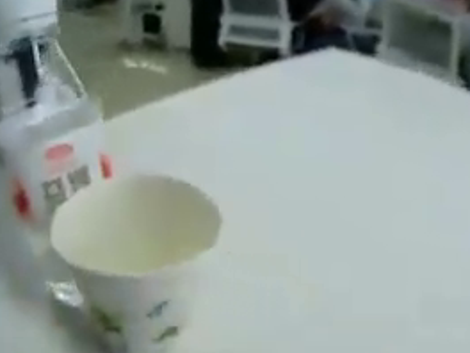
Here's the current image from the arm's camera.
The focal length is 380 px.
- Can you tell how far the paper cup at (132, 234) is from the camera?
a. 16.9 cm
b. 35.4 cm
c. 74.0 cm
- a.
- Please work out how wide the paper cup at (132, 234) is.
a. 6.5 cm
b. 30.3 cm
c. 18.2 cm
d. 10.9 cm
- a.
